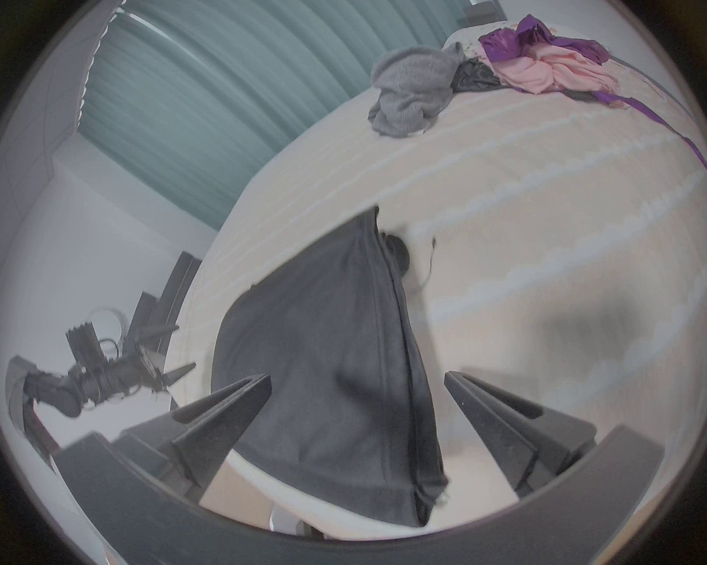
the spot at 422,201 range from camera (m)	0.172
the spot at 513,264 ↔ the spot at 223,229 distance (m)	1.127
the spot at 280,424–the spot at 422,201 distance (m)	0.241
the spot at 223,229 distance to camera (m)	0.864
the spot at 199,355 depth beyond the spot at 513,264 (m)	0.244
the spot at 280,424 depth from viewpoint (m)	0.133
